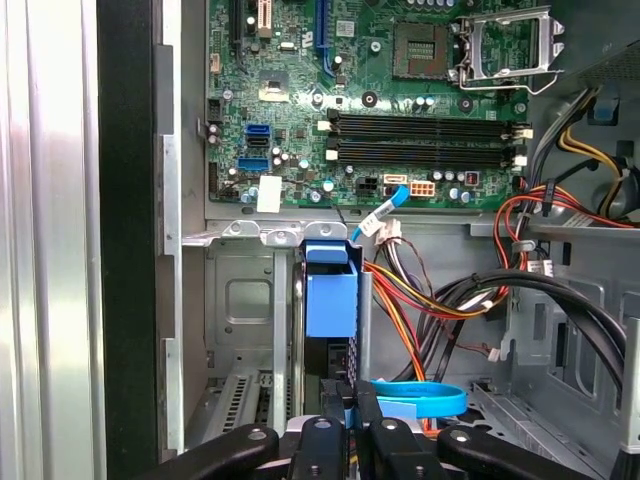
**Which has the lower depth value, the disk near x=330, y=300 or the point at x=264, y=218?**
The disk near x=330, y=300

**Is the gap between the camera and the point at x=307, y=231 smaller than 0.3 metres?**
Yes

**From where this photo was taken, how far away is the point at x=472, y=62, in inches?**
11.7 inches

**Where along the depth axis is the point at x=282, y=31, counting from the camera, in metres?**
0.294 metres

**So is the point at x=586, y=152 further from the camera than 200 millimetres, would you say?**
Yes

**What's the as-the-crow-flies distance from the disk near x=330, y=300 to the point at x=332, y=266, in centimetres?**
1.4 centimetres

